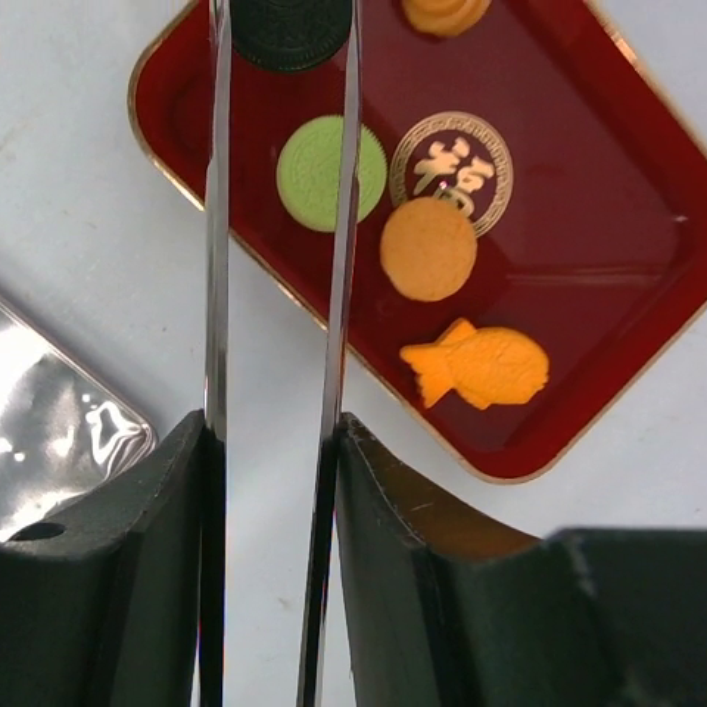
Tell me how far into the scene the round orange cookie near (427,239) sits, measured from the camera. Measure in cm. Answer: Close to 24.0 cm.
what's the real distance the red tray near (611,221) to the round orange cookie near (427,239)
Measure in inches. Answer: ~3.6 in
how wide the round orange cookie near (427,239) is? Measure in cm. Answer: Just about 4.2 cm.
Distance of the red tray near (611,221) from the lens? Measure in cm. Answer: 25.8 cm or so.
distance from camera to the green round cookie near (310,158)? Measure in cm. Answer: Looks like 22.9 cm.
